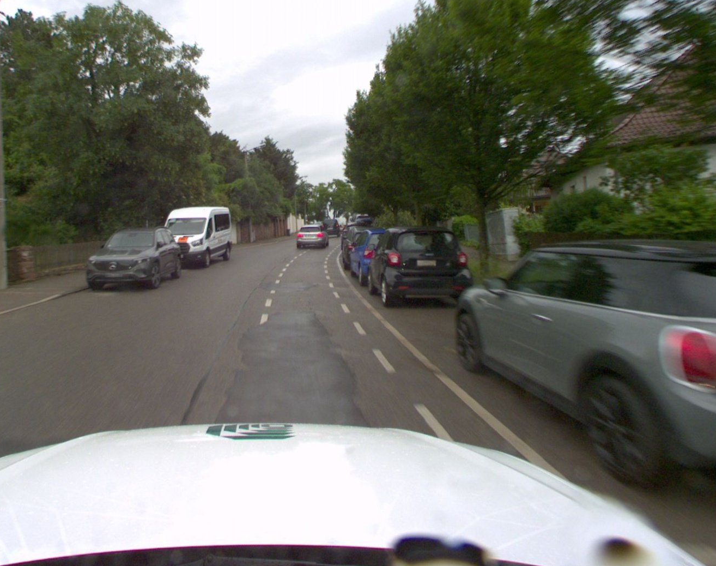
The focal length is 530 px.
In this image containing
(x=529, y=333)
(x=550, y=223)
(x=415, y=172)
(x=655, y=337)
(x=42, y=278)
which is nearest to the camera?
(x=655, y=337)

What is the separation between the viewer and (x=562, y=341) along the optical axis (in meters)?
4.31

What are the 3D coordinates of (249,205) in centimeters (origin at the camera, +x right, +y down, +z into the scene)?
(-1042, -712, 4824)

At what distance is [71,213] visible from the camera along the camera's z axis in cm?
2441

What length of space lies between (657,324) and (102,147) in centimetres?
2410

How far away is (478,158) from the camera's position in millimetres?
11694

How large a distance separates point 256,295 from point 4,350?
6.21m

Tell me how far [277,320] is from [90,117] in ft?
69.4

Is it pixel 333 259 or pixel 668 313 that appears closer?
pixel 668 313

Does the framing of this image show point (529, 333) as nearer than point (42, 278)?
Yes

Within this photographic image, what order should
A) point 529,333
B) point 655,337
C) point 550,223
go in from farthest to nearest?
1. point 550,223
2. point 529,333
3. point 655,337

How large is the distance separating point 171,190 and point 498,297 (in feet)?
80.6

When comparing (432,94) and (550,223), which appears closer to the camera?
(432,94)

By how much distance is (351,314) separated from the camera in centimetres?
971

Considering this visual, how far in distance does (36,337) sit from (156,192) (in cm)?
1858

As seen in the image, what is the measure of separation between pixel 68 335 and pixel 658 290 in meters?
7.10

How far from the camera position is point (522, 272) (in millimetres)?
5386

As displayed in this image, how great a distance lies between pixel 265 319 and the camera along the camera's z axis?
8980 mm

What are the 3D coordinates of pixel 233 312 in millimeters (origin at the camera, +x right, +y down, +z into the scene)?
(-2364, 553, 9636)

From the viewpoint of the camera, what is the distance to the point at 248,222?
4840 centimetres

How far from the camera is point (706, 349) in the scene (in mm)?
3414

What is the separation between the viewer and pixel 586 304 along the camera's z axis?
415 cm

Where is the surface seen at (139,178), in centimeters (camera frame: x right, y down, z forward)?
(-1234, -569, 2739)
